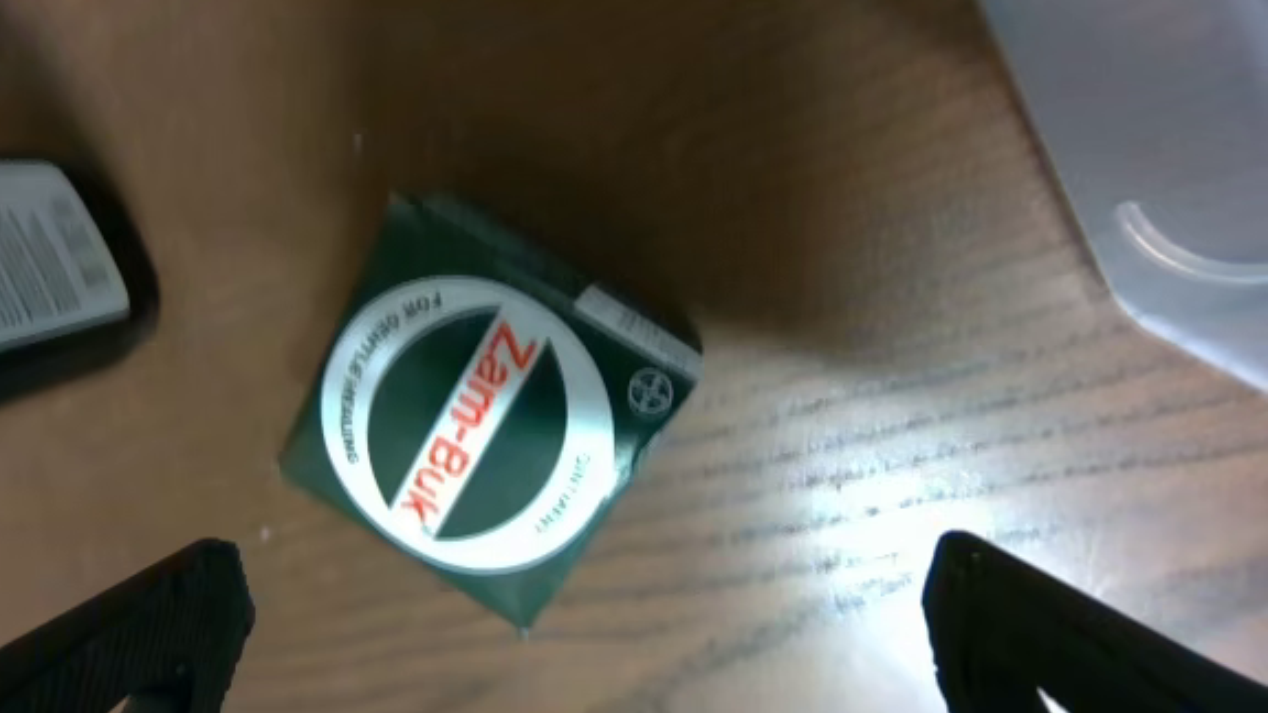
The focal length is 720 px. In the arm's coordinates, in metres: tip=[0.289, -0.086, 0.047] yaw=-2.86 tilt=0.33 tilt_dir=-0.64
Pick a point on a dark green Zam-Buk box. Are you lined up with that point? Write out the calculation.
Dark green Zam-Buk box: at (503, 388)
Where the gripper would land: (601, 478)
Offset right in the image ~ -0.018 m
Offset up in the image ~ 0.016 m
Image right, in the arm's axes = (cos(yaw), sin(yaw)) = (cos(-2.86), sin(-2.86)) = (-0.961, -0.278)
Image up, in the arm's axes = (-sin(yaw), cos(yaw)) = (0.278, -0.961)
Move = offset right * image right + offset up * image up = -0.018 * (-0.961, -0.278) + 0.016 * (0.278, -0.961) = (0.022, -0.010) m
New position = tip + move = (0.289, -0.086) + (0.022, -0.010) = (0.311, -0.096) m
Distance to move = sqrt(0.022**2 + (-0.010)**2) = 0.024 m
Lined up (within 0.02 m)? 0.024 >= 0.02, so no
